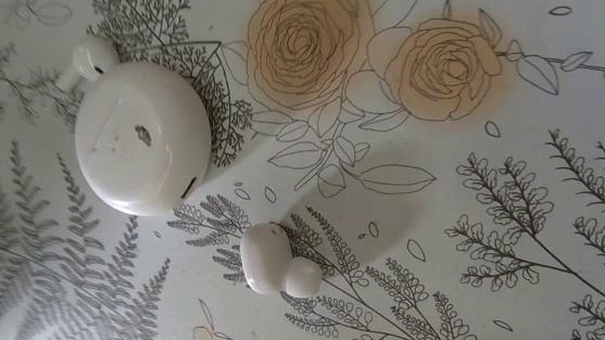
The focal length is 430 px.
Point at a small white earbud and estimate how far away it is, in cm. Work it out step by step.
Pixel: (271, 268)
Opposite edges: (242, 260), (311, 260)
Span in the image = 311 − 242 = 69 px
Real span ≈ 2.0 cm
Distance from the camera = focal length × real span / span in the image = 430 × 2.0 / 69 = 12.5 cm
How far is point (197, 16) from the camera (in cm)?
14.0
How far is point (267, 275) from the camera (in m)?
0.12
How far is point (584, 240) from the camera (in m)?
0.10
